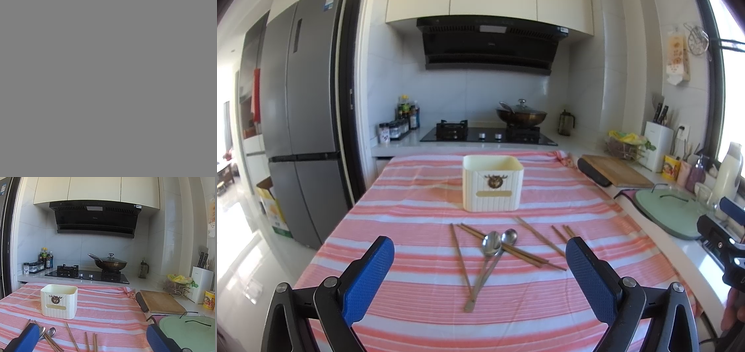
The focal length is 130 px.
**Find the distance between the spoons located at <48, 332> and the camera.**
39 cm

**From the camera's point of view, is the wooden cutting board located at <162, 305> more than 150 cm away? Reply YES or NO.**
NO

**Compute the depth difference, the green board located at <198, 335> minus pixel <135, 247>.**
-116 cm

